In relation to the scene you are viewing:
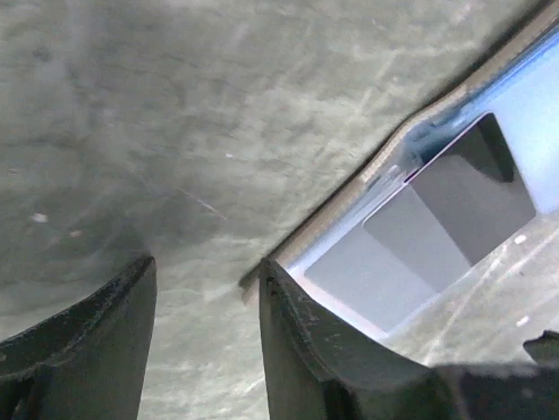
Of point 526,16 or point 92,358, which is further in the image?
point 526,16

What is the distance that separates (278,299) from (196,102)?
0.174 ft

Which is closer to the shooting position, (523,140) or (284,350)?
(284,350)

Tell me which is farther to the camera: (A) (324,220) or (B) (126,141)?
(A) (324,220)

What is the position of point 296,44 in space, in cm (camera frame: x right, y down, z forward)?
(0.4, -4.3, 12.8)

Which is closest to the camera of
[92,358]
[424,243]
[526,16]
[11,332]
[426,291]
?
[92,358]

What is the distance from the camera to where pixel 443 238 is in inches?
7.79

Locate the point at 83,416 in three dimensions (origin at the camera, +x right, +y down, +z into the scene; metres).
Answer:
(-0.031, 0.032, 0.073)

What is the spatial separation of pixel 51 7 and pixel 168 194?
5.7 centimetres

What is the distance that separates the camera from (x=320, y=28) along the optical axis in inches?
5.05

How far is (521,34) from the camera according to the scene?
166mm

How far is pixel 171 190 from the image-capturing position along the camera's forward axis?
135mm

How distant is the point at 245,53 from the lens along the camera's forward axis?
0.12 m

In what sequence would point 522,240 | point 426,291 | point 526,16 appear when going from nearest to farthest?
point 526,16, point 426,291, point 522,240

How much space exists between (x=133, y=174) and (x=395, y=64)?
83 millimetres

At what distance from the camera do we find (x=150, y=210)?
0.14 metres

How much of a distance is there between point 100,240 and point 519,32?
0.15 meters

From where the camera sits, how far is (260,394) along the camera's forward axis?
0.23 m

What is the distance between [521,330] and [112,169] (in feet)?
1.07

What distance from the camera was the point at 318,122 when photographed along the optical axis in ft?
0.48

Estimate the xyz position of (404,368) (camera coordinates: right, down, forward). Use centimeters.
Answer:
(1.8, 2.3, 7.4)

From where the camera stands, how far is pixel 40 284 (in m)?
0.13
